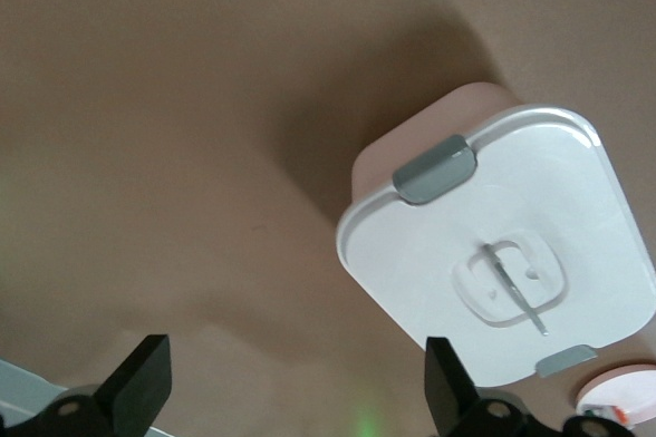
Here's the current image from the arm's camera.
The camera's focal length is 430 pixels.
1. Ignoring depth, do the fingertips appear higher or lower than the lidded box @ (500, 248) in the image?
lower
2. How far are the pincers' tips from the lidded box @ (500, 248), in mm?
~279 mm
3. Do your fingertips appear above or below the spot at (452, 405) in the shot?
above
